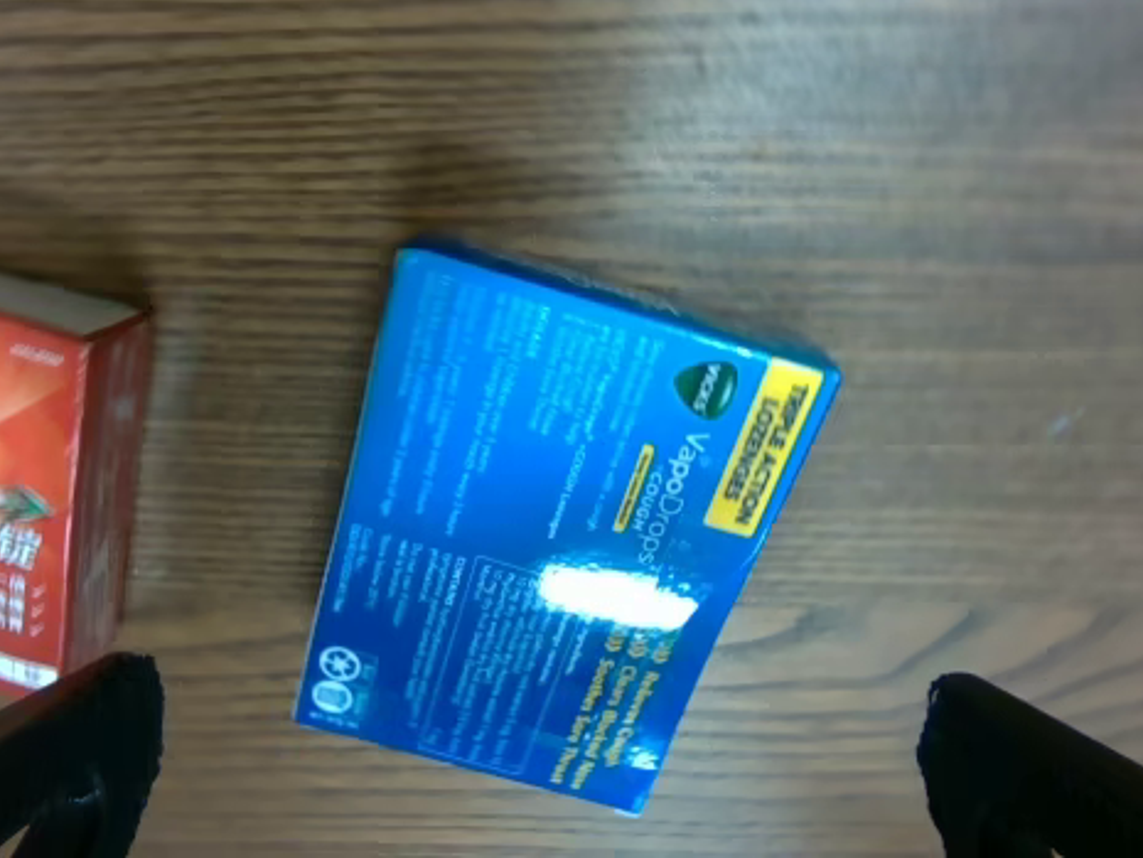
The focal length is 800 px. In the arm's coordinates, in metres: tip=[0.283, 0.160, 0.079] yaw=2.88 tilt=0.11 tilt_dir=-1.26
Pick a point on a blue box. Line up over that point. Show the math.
Blue box: pixel (588, 436)
Going straight down, the gripper lands at: (553, 486)
Error right in the image ≈ 0.006 m
Error up in the image ≈ 0.011 m
Image right, in the arm's axes = (cos(yaw), sin(yaw)) = (cos(2.88), sin(2.88)) = (-0.966, 0.259)
Image up, in the arm's axes = (-sin(yaw), cos(yaw)) = (-0.259, -0.966)
Move = error right × image right + error up × image up = 0.006 × (-0.966, 0.259) + 0.011 × (-0.259, -0.966) = (-0.009, -0.009) m
Target = tip + move = (0.283, 0.160) + (-0.009, -0.009) = (0.274, 0.151) m
Length of the move = √((-0.009)² + (-0.009)²) = 0.013 m
Already lined up (within 0.02 m)? 0.013 < 0.02, so yes
